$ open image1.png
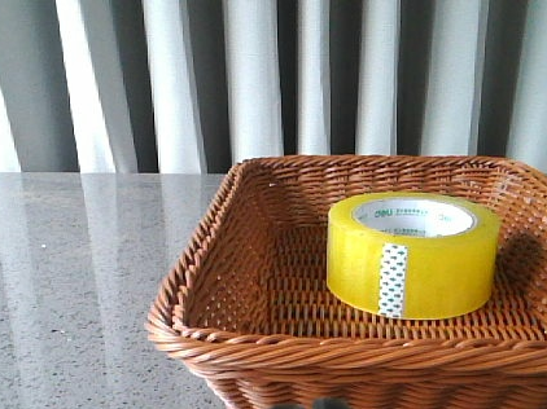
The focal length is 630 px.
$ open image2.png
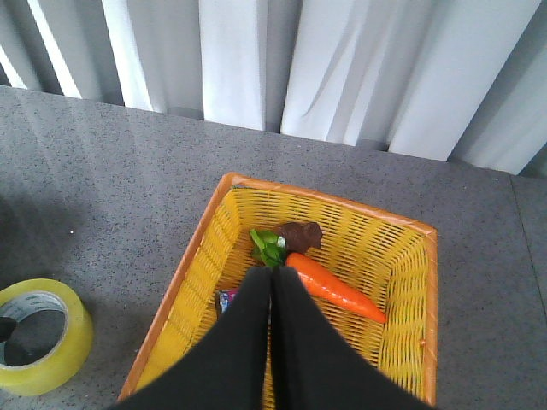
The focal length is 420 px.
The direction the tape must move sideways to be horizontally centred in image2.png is right.
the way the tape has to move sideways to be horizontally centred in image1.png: left.
